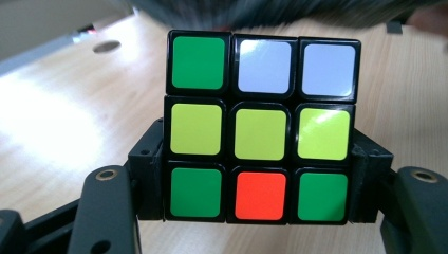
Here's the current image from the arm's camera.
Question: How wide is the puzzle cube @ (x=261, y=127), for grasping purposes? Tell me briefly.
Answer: Just about 0.062 meters.

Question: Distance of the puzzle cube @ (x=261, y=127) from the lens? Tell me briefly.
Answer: 0.076 meters from the camera.

